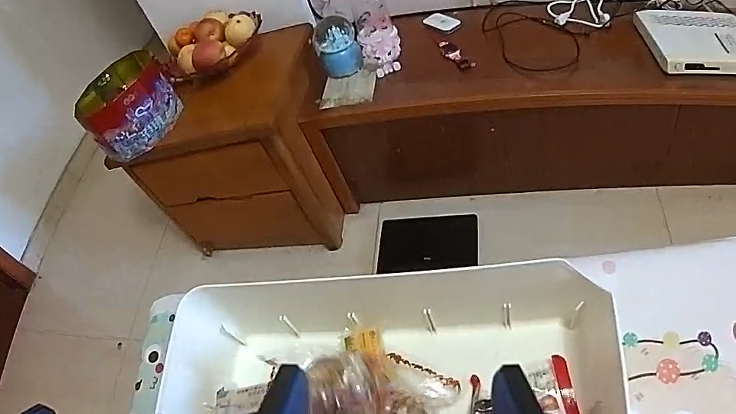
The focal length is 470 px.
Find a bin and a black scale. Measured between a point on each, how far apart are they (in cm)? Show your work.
Bin: at (615, 378), depth ≈ 24.6 cm
Black scale: at (428, 245), depth ≈ 120.6 cm
Gap across the image ≈ 10.9 cm
Depth gap = 120.6 − 24.6 = 96.0 cm
Total distance = √(gap across the image² + depth gap²) = √(10.9² + 96.0²) = 96.6 cm
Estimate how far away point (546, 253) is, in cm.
112.2
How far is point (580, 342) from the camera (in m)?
0.32
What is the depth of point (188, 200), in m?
1.11
